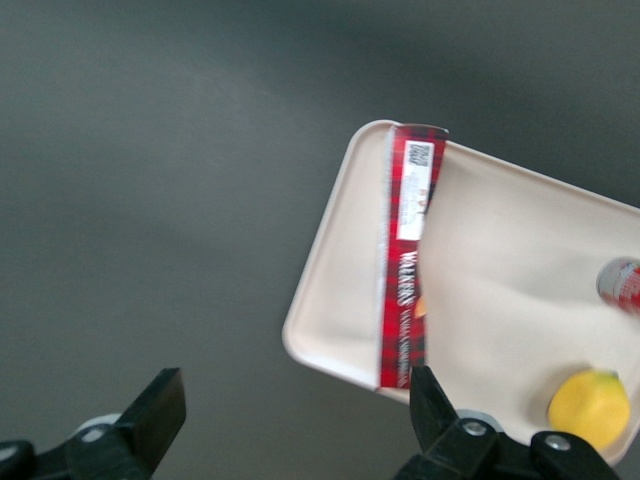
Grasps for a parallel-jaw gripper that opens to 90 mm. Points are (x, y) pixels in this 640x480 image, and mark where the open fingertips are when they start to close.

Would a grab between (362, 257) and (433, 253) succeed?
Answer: Yes

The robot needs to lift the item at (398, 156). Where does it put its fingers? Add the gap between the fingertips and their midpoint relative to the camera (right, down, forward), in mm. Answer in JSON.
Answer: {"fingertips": [[369, 255], [427, 259]], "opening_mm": 57, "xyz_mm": [75, 12, 388]}

